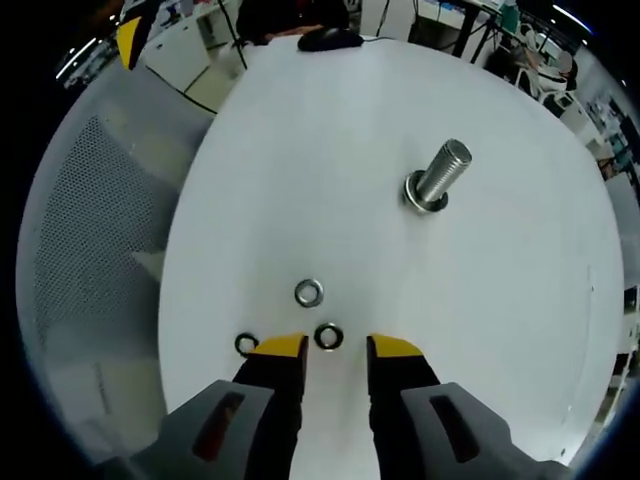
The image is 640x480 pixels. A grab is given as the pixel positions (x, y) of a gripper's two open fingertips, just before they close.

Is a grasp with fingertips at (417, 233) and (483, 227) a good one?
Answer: No

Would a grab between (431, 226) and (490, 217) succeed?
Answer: No

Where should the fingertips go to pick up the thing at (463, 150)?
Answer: [[407, 155], [463, 205]]

